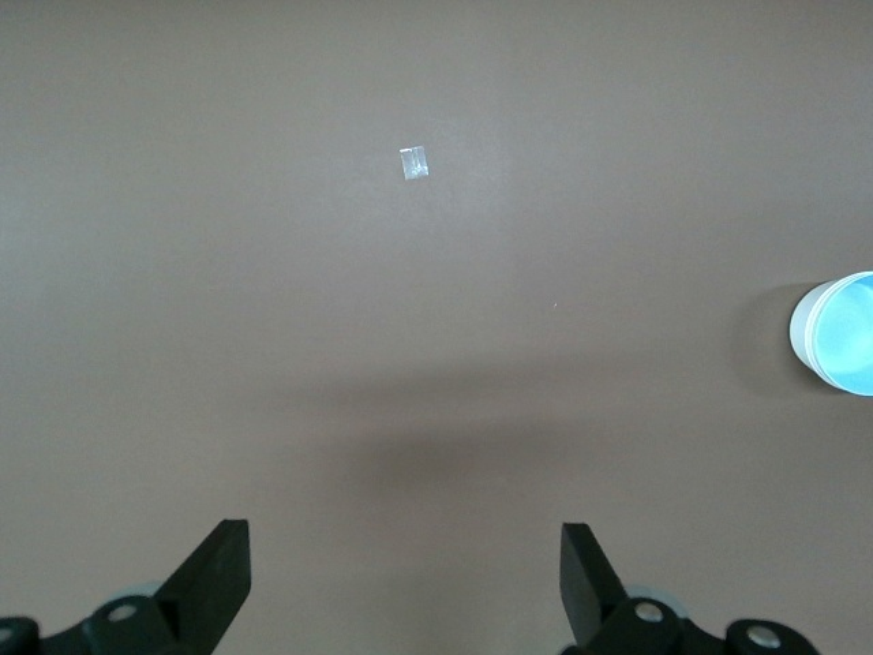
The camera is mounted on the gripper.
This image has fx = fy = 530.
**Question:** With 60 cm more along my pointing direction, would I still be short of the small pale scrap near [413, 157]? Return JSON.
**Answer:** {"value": false}

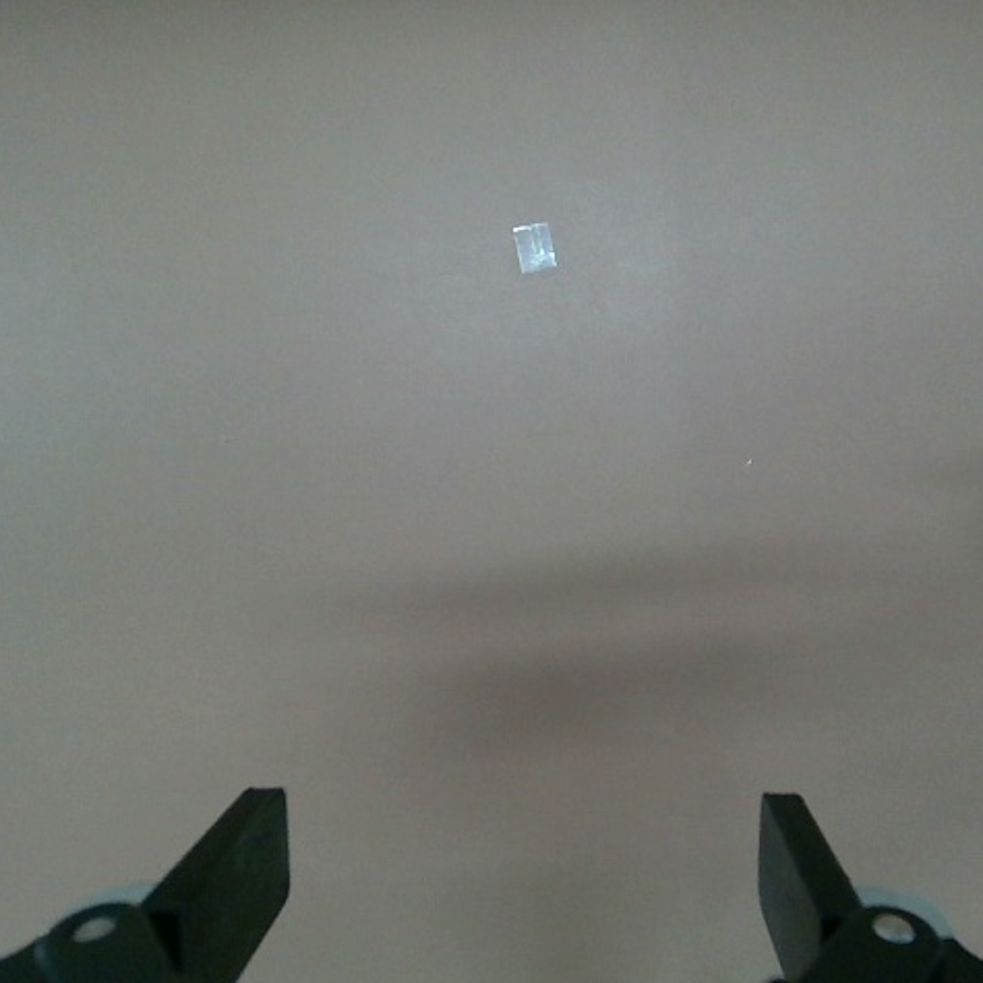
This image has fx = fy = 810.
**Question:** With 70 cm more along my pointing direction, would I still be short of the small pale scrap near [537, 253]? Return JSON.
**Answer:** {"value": false}

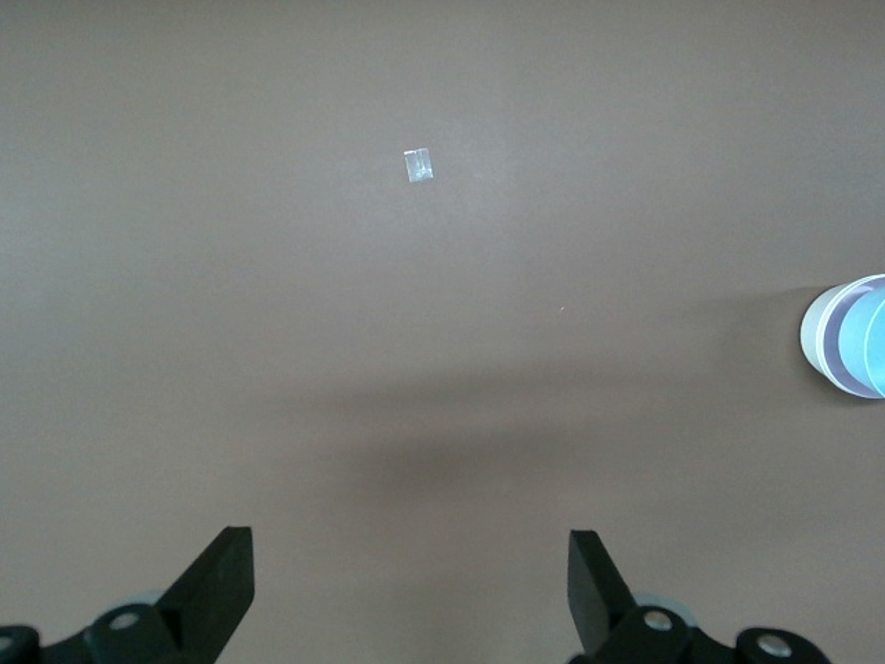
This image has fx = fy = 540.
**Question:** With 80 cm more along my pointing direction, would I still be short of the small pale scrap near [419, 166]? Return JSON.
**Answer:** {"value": false}

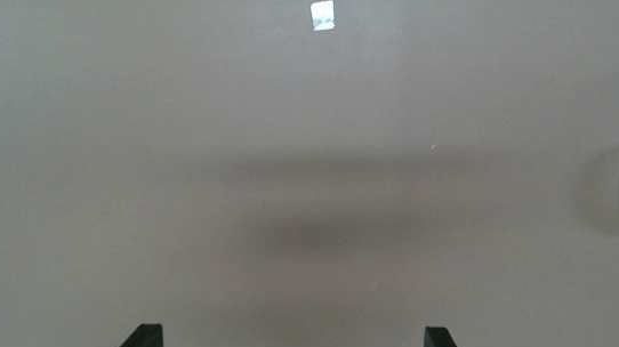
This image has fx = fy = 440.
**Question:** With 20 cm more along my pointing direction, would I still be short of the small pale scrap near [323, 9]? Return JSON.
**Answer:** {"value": true}

